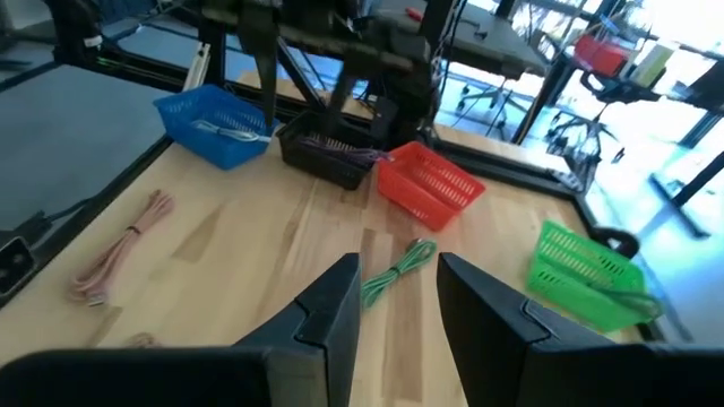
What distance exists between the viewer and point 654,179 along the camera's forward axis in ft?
10.031

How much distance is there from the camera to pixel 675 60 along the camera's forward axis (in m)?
2.042

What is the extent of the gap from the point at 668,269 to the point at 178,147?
8.660 ft

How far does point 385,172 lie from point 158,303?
0.347 meters

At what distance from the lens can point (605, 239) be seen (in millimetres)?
642

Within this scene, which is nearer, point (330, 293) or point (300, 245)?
point (330, 293)

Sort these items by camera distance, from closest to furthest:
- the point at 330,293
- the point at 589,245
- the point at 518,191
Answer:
1. the point at 330,293
2. the point at 589,245
3. the point at 518,191

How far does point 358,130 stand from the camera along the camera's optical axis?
646 mm

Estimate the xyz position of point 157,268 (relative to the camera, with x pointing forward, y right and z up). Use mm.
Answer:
(403, -234, -72)

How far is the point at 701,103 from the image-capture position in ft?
6.871

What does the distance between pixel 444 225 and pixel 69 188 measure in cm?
166.1

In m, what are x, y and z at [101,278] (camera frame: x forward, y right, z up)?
(0.366, -0.271, -0.076)

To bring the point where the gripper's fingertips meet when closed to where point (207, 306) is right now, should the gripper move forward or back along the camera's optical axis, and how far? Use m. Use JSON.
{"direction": "forward", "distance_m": 0.276}

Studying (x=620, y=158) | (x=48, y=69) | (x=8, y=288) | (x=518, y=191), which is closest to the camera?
(x=8, y=288)

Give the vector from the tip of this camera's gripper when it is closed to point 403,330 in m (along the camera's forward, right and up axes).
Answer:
(0.315, 0.029, -0.129)

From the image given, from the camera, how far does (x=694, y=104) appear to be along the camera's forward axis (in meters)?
2.094

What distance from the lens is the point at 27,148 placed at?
5.294 feet

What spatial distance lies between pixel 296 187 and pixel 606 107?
11.356 ft

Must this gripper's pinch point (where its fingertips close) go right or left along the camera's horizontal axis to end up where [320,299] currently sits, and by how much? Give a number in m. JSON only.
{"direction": "left", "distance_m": 0.020}

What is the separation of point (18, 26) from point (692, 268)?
4.467 metres

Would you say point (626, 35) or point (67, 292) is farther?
point (626, 35)

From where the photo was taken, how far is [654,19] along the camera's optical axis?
3.001m

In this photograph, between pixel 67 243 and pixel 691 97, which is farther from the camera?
pixel 691 97

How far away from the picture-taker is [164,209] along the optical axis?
1.503 feet

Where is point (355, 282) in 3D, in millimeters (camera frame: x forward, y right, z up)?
(86, -3, -18)

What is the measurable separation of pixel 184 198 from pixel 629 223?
9.129 ft

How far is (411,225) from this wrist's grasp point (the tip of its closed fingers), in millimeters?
460
